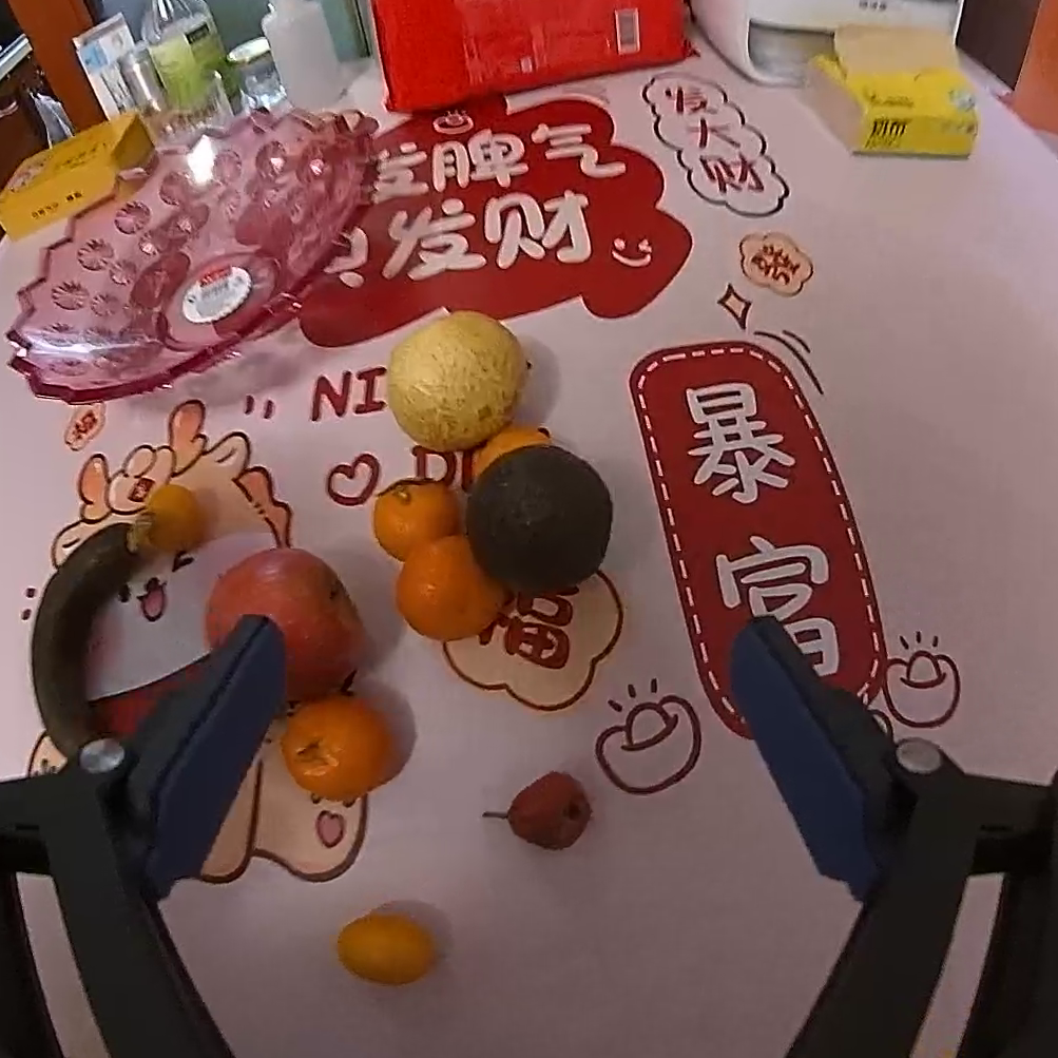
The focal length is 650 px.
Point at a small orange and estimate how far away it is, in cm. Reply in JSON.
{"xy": [444, 593], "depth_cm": 25.1}
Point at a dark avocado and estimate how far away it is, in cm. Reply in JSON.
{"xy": [538, 517], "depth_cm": 22.2}
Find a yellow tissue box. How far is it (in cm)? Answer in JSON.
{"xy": [75, 174], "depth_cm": 49.7}
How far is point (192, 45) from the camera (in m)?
0.484
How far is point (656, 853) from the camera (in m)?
0.217
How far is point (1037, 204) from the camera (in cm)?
39.3
